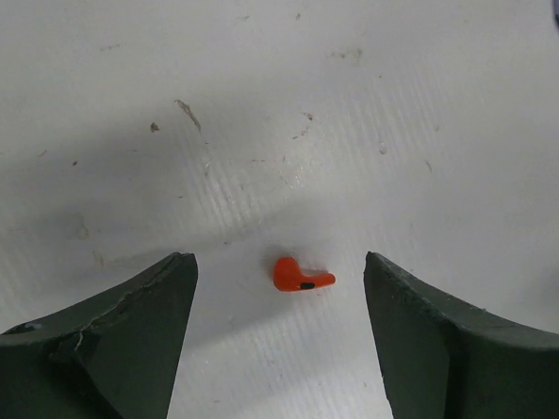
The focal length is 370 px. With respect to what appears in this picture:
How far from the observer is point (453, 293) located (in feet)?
0.69

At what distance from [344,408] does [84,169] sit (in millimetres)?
173

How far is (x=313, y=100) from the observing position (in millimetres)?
180

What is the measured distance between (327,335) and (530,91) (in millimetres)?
186

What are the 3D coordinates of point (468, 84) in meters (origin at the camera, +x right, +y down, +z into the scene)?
(0.105, -0.070, 0.206)

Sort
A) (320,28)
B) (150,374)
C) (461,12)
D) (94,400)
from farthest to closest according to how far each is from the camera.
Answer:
(461,12) > (320,28) > (150,374) > (94,400)

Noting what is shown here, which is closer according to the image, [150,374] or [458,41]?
[150,374]

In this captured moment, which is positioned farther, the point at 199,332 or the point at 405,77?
the point at 405,77

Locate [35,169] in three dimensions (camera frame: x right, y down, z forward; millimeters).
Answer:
(-98, -16, 147)

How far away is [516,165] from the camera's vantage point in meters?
0.22

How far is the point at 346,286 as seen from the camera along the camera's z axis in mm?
190

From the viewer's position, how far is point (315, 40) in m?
0.18

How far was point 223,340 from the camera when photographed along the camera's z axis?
0.17 meters

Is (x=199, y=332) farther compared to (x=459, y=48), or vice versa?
(x=459, y=48)

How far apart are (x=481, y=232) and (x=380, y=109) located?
95mm

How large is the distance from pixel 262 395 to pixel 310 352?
32mm

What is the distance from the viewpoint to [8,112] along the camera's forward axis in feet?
0.47

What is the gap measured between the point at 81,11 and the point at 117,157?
60 millimetres

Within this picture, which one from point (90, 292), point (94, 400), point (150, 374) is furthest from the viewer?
point (90, 292)

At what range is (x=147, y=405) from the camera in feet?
0.33

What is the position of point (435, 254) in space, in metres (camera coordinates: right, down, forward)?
(0.087, 0.025, 0.205)

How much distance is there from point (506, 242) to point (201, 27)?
0.21m

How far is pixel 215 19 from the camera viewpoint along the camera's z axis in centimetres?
16.5
